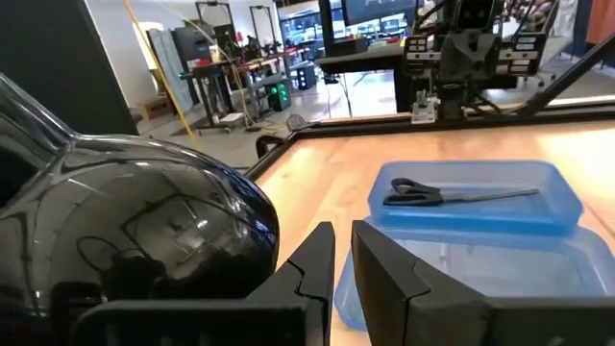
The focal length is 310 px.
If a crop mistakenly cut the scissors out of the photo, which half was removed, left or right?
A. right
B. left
A.
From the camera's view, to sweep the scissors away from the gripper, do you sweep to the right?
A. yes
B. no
A.
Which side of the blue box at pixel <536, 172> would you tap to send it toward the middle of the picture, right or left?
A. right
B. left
A.
